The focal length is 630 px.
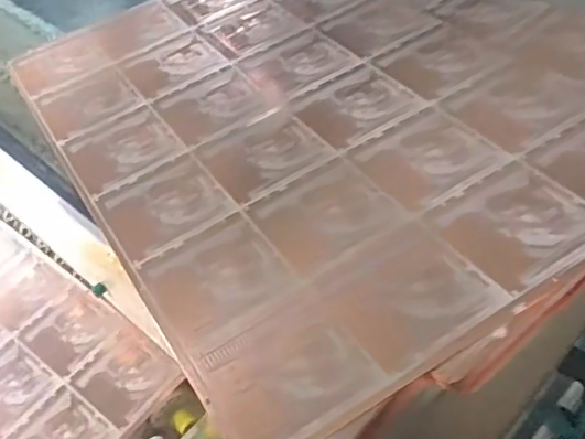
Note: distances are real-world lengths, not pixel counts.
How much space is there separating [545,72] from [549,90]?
0.98 inches

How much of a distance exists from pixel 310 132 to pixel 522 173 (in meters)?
0.155

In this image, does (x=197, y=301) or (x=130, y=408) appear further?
(x=130, y=408)

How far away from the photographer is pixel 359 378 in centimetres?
33.4

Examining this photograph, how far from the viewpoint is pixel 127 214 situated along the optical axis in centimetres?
44.9

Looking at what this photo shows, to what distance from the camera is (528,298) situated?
351 mm

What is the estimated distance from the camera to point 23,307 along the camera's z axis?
645mm

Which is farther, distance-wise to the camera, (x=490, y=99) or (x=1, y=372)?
(x=1, y=372)

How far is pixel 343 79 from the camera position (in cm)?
52.8

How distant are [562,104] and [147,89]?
33.4 cm

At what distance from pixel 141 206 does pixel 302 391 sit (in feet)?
0.632

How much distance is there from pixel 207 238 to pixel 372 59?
227 mm

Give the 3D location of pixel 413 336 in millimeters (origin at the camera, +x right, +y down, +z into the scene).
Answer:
(67, 65, 345)

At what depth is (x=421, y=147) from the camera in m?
0.459

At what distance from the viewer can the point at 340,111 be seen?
49.7 centimetres

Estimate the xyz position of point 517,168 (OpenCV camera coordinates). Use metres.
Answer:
(0.146, -0.033, 0.422)

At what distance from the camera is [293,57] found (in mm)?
558

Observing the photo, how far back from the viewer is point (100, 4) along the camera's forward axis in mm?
740

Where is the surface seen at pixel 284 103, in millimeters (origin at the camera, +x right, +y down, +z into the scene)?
(-7, -93, 515)

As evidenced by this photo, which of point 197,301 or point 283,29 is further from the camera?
point 283,29

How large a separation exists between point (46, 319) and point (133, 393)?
13.4 centimetres

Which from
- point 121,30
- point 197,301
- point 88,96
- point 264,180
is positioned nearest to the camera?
point 197,301

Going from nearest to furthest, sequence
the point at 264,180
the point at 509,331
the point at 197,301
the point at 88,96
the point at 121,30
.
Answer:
the point at 509,331 < the point at 197,301 < the point at 264,180 < the point at 88,96 < the point at 121,30
